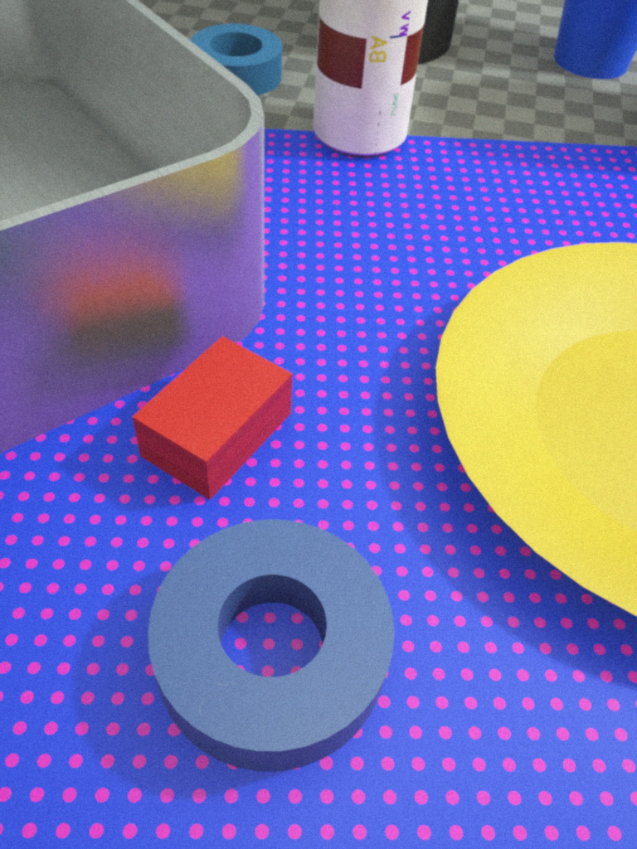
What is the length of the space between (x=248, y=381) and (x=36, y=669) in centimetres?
11.8

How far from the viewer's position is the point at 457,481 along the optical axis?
0.927 ft

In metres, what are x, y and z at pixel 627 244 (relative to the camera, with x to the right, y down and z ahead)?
(0.142, -0.083, 0.349)

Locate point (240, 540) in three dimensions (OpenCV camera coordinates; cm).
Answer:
(-2.5, 3.7, 23.9)

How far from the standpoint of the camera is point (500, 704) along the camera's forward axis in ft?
0.756

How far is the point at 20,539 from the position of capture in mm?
257

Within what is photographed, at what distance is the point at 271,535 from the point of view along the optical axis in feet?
0.792

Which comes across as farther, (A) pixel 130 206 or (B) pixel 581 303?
(B) pixel 581 303

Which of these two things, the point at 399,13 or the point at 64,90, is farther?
the point at 64,90

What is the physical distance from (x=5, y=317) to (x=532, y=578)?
19.4 centimetres

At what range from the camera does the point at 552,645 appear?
0.798ft

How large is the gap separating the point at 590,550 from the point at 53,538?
0.180 meters

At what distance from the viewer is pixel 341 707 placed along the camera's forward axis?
0.208 metres

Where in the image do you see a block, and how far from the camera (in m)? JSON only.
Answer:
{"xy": [214, 416], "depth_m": 0.266}

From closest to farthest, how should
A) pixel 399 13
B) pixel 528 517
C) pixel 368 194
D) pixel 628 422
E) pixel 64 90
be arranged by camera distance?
pixel 528 517 < pixel 628 422 < pixel 399 13 < pixel 368 194 < pixel 64 90

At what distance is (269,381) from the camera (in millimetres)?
278

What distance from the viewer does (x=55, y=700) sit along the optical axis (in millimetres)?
224

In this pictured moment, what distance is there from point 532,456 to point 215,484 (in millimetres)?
117
